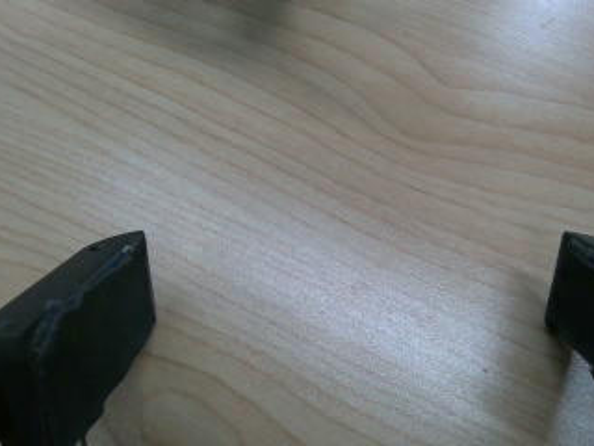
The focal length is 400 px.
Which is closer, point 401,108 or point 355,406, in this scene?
point 355,406

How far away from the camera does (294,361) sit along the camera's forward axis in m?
0.094

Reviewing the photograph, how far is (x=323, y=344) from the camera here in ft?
0.312

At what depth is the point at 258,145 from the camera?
0.121m

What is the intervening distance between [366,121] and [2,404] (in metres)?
0.107

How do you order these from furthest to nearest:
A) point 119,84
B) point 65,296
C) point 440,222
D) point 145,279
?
point 119,84 > point 440,222 > point 145,279 > point 65,296

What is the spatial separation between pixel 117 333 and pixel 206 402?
2.9 cm

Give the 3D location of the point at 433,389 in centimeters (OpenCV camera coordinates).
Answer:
(3.1, 3.8, 9.0)

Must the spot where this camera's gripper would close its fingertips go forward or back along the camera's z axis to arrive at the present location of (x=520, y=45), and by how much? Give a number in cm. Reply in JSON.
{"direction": "forward", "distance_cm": 2.4}

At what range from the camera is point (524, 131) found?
120 mm

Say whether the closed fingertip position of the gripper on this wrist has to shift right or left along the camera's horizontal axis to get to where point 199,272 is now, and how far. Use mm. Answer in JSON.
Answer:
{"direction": "left", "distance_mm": 38}

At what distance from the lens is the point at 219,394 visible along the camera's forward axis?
0.091 m

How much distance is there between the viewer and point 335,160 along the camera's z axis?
118 millimetres

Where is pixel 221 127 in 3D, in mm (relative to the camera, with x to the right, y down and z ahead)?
(-23, -29, 125)

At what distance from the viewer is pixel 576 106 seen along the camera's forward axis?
12.3 centimetres

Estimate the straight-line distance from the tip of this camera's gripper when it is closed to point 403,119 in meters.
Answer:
0.044

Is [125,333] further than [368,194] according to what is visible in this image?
No

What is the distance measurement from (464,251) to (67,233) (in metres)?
0.106

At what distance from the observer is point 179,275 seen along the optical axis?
10.4cm

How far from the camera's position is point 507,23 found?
14.1cm

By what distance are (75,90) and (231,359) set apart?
102mm

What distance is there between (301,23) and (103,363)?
0.413ft

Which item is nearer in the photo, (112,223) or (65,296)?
(65,296)

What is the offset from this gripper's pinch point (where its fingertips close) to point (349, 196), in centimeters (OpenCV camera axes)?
(0.1, -1.4, 0.0)

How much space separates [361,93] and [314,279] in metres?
0.064

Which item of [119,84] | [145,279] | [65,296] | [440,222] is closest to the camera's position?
[65,296]

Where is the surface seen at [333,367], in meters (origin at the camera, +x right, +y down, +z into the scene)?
(0.008, 0.033, 0.093)
